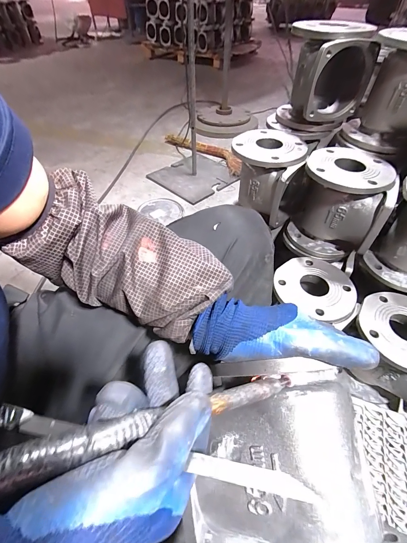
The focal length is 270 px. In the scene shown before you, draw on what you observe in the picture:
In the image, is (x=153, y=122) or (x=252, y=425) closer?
(x=252, y=425)

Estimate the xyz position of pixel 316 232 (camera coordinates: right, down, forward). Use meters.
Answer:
(0.279, -0.097, 0.661)

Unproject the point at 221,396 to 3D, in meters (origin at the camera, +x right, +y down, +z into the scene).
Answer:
(0.014, 0.100, 0.215)

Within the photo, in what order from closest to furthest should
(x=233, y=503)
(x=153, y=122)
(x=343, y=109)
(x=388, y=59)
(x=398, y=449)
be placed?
1. (x=233, y=503)
2. (x=398, y=449)
3. (x=388, y=59)
4. (x=343, y=109)
5. (x=153, y=122)

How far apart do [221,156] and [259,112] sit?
0.655m

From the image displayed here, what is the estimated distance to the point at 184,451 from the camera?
158 mm

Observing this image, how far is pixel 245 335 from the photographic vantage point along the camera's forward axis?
23.6 centimetres

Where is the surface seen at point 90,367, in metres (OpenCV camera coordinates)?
(-0.122, 0.103, 0.287)

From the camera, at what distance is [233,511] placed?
0.257 meters

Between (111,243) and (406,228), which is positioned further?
(406,228)

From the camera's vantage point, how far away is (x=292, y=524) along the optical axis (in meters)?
0.229

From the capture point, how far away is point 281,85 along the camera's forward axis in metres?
2.270

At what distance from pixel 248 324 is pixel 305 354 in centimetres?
5.3

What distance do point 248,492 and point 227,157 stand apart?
54.49 inches

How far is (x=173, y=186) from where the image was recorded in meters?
1.236

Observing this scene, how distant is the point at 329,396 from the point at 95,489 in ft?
0.708

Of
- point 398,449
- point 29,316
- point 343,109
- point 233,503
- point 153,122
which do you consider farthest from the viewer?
point 153,122

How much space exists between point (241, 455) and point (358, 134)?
0.705 meters

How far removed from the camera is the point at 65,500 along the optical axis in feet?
0.421

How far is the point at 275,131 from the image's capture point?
69.4 cm

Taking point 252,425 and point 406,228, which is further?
point 406,228

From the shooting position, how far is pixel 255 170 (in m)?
0.639

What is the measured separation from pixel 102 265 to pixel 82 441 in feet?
0.504
